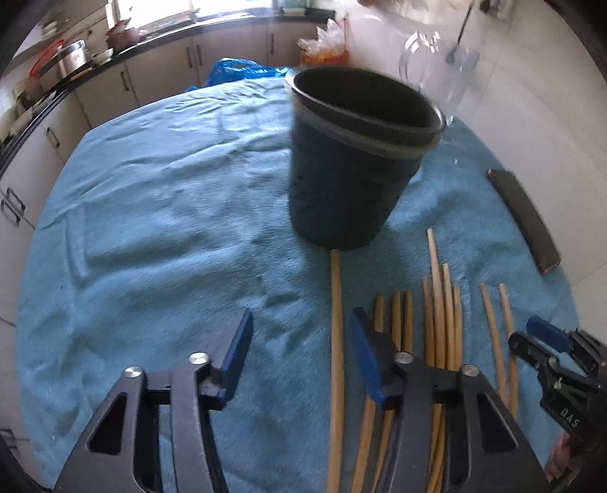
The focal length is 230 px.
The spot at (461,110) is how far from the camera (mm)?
403

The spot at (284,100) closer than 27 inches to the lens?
Yep.

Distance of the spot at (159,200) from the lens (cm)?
17.5

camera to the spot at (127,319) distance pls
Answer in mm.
125

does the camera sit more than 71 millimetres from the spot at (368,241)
Yep.

